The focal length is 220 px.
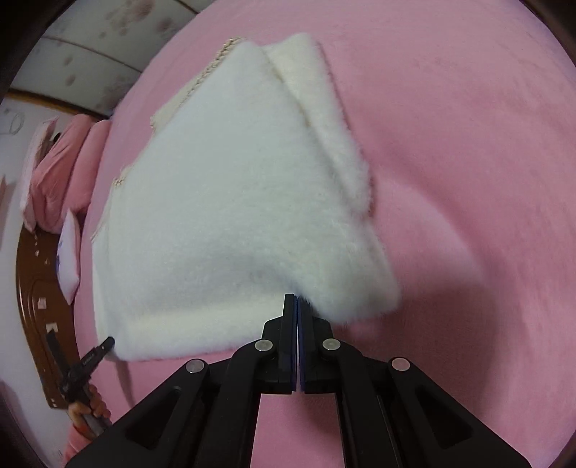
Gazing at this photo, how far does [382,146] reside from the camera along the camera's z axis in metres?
0.113

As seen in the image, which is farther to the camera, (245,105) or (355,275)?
(245,105)

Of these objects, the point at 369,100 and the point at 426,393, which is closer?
the point at 426,393

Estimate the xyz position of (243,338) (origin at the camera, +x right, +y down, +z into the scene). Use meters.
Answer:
(-0.030, 0.067, 0.139)

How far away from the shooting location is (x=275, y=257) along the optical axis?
13.1cm

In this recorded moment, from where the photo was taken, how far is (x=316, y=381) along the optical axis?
65 mm

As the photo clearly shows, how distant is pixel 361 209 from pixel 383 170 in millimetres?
26

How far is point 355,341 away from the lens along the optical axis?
0.364ft

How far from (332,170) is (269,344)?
0.096 meters

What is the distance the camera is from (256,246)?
0.136 m

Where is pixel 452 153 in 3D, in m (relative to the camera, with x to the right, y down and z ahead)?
(0.092, -0.048, 0.093)

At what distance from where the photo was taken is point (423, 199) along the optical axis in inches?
4.04

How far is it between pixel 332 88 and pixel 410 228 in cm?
11.0

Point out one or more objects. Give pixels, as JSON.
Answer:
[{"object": "wooden headboard", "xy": [32, 306]}]

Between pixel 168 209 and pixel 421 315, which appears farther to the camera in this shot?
pixel 168 209

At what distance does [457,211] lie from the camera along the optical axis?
9.2 cm

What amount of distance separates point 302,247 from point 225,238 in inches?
2.19

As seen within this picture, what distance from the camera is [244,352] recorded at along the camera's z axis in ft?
0.246
